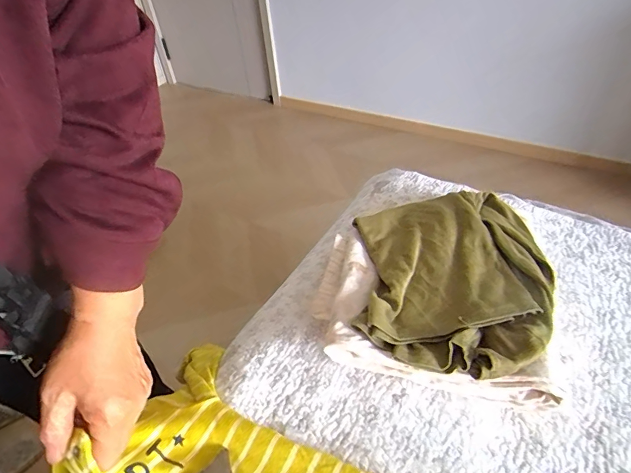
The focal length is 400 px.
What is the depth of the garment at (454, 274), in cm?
45.7
